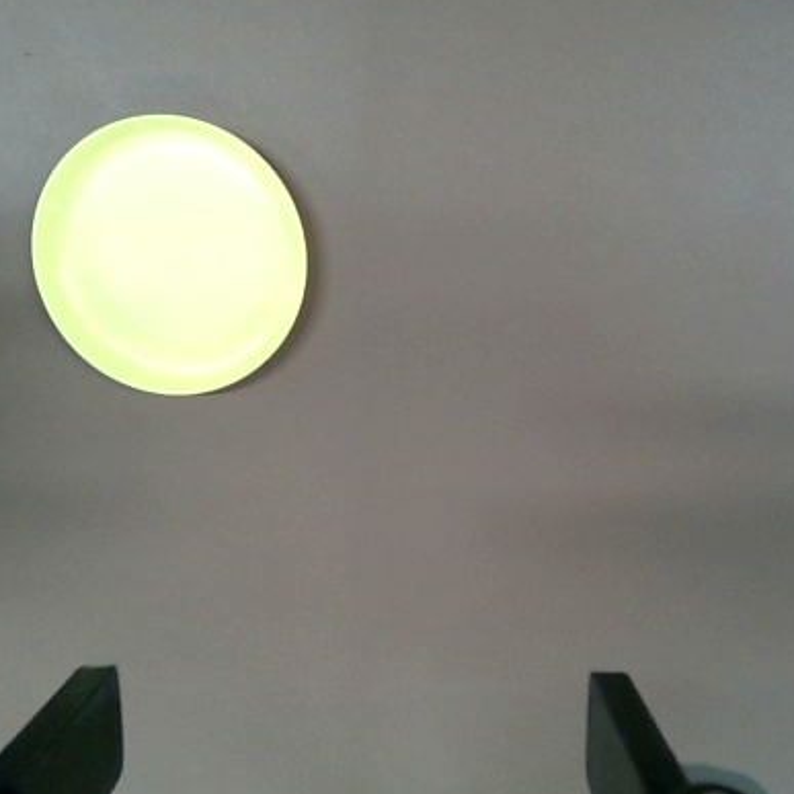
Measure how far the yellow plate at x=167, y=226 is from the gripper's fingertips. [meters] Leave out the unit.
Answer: 0.441
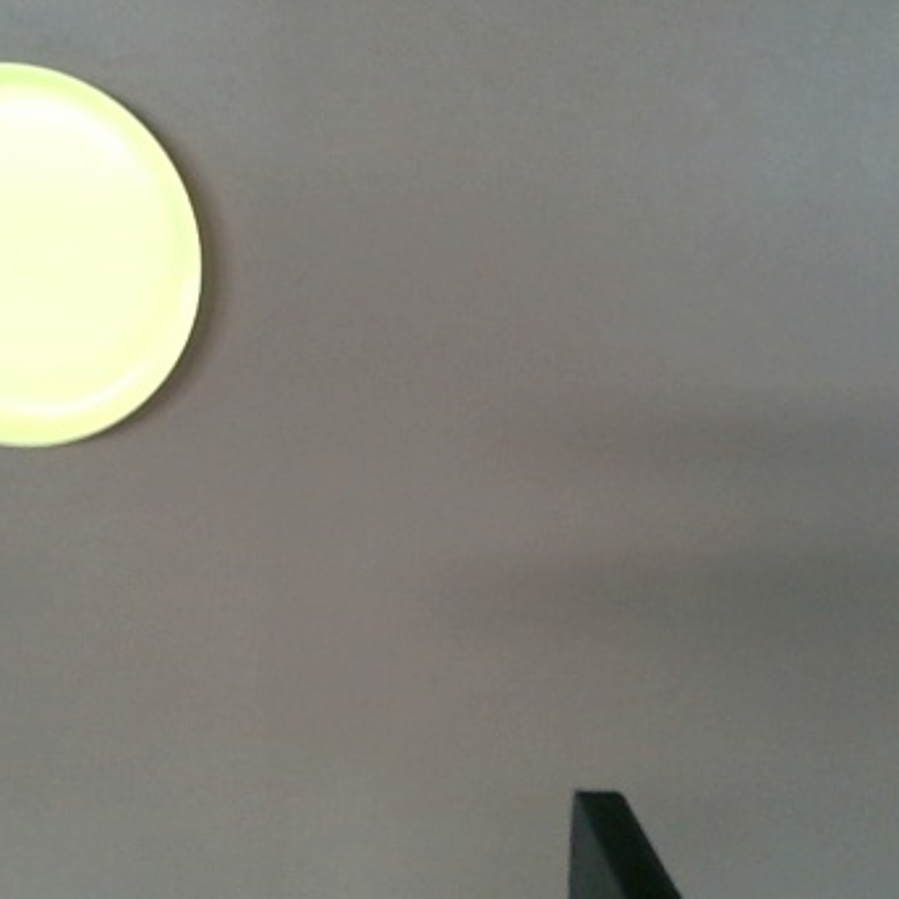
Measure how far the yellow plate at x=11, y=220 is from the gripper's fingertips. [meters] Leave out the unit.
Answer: 0.411
